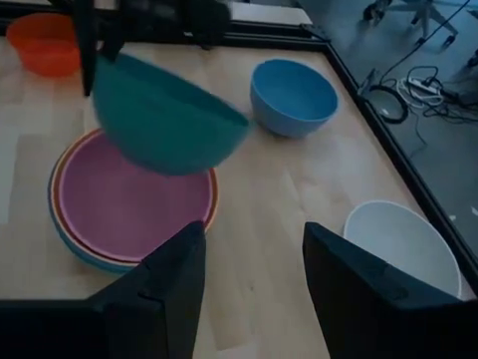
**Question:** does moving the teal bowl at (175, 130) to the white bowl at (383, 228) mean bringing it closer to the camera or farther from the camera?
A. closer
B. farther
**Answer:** B

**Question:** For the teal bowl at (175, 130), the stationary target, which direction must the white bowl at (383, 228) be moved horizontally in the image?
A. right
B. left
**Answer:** B

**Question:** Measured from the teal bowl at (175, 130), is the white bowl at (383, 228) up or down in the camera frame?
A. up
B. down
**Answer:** B

